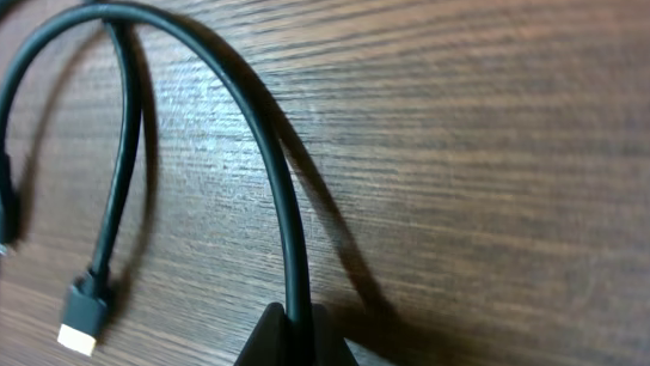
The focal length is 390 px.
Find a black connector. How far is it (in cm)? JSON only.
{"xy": [85, 310], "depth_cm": 13.4}
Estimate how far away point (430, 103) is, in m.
0.087
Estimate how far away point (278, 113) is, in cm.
10.5
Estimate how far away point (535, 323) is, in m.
0.080
